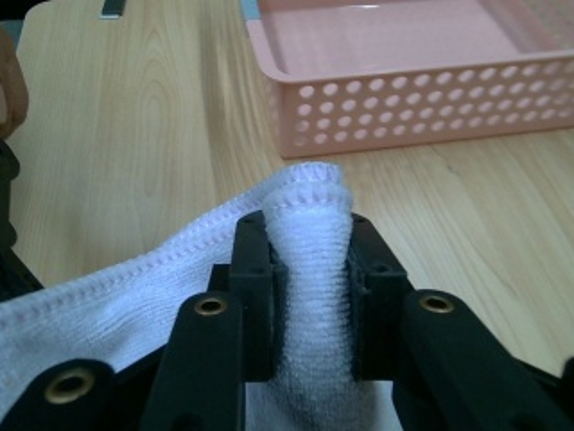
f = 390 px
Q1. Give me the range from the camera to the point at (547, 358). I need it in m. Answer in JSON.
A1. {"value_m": 0.235}

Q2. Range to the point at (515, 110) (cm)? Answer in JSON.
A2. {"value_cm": 29.6}

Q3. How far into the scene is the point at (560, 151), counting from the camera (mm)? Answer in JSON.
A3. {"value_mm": 320}

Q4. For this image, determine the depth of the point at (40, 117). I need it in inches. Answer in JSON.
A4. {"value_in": 12.3}

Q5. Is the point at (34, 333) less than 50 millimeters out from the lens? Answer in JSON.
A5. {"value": false}

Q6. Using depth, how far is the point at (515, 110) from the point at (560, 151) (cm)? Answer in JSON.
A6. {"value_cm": 6.1}

